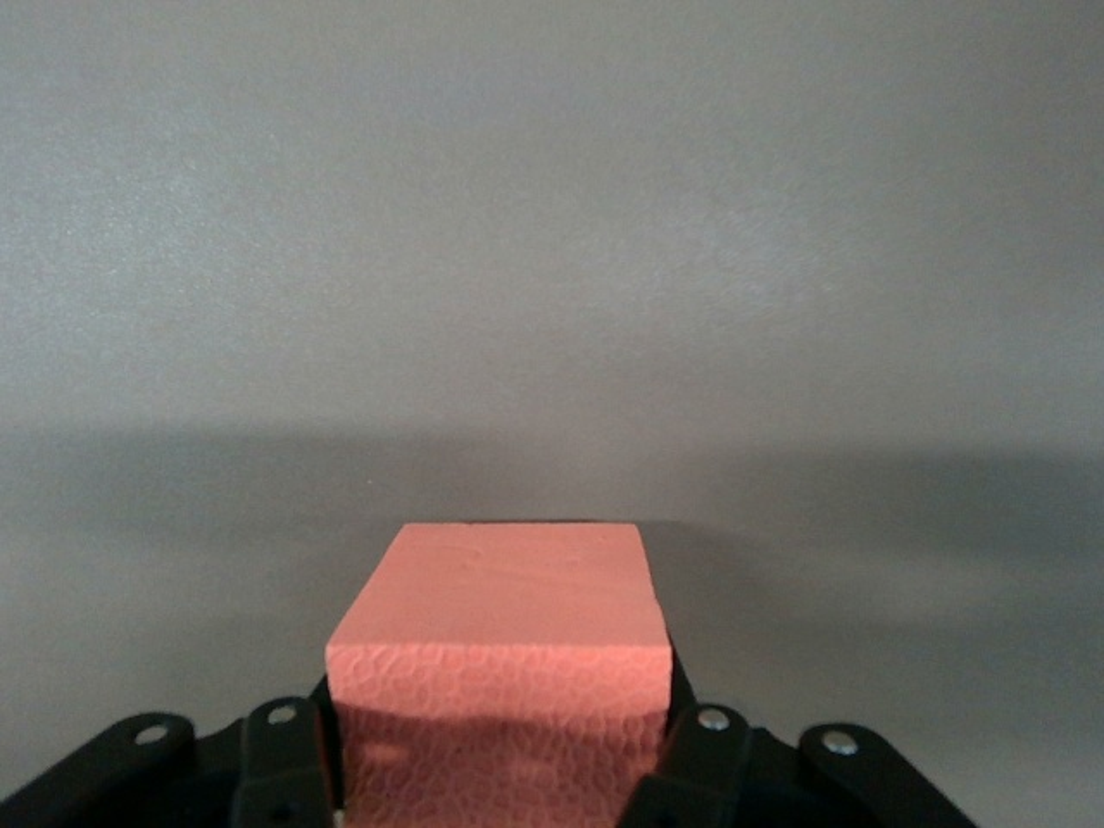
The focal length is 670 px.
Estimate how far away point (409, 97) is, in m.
0.182
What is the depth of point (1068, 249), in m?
0.191
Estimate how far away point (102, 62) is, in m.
0.178
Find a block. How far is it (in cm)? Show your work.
Location: (501, 654)
Opposite edges: (330, 676), (670, 676)
Apparent size = 670 − 330 = 340 px
True size ≈ 5.8 cm
Distance = focal length × true size / apparent size = 670 × 5.8 / 340 = 11.4 cm
